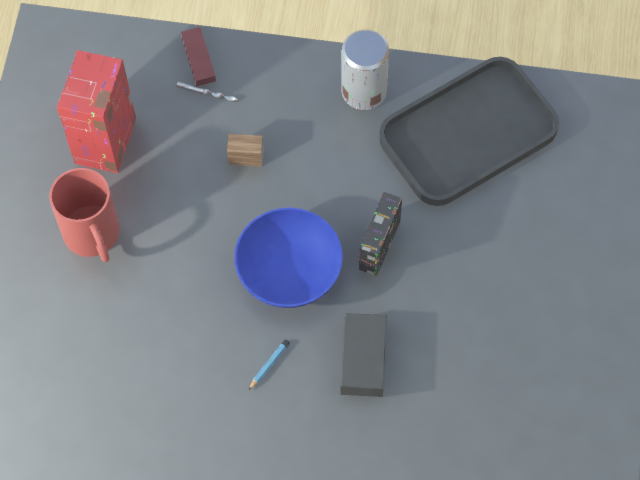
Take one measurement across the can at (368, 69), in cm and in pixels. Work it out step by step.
Actual span ≈ 6.3 cm
Edges: (342, 69), (387, 70)
Span in pixels = √((387 - 342)² + (70 - 69)²) = 45 px
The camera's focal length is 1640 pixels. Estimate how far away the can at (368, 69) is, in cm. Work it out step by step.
Distance = focal length × actual span / span in pixels = 1640 × 6.3 / 45 = 229.6 cm
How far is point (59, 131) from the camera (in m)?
2.362
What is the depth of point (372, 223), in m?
2.214
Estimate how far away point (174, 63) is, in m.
2.407
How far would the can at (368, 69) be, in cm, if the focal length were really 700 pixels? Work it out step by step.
Distance = focal length × actual span / span in pixels = 700 × 6.3 / 45 = 98.0 cm
